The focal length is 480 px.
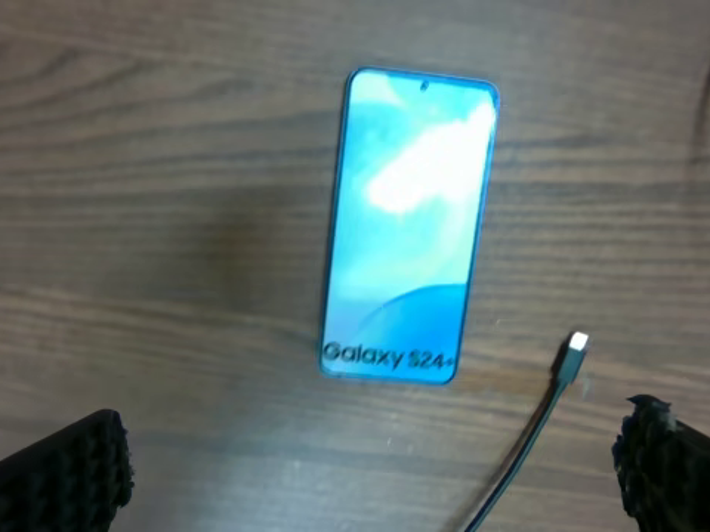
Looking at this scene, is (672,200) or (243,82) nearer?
(243,82)

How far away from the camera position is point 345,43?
0.781 ft

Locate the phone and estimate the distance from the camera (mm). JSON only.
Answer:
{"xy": [406, 226], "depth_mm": 246}

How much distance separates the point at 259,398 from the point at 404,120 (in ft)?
0.55

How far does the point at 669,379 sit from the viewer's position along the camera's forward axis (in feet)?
0.91

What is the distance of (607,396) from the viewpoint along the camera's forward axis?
0.28 meters

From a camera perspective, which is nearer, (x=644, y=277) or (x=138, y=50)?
(x=138, y=50)

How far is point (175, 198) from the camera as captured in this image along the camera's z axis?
0.805 ft

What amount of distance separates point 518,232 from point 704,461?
199 mm

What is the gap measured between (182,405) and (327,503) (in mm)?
101

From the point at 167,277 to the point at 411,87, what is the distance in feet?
0.52

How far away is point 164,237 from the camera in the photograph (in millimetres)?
248

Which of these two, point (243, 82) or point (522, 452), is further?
point (522, 452)

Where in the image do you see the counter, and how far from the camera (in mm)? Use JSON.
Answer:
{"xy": [108, 178], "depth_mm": 242}

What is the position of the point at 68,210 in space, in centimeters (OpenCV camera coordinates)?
(-14.5, -2.8, 24.3)

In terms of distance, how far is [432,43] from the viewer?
240 millimetres

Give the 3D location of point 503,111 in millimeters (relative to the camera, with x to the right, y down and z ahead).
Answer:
(77, -80, 247)

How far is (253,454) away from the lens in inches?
10.63

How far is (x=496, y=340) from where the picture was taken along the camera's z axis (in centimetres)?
26.7
